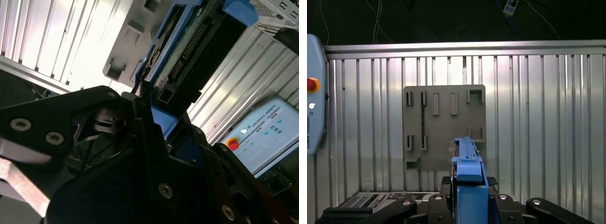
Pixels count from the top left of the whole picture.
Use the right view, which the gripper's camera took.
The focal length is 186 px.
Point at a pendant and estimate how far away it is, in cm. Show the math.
Position in the image: (314, 102)
Edge pixels: (317, 38), (317, 149)
Size in pixels = 149 - 38 = 111 px
Physical size ≈ 27.2 cm
Depth = focal length × physical size / size in pixels = 186 × 27.2 / 111 = 45.6 cm
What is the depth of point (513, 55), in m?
0.477
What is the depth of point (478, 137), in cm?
46.6
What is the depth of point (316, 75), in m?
0.444
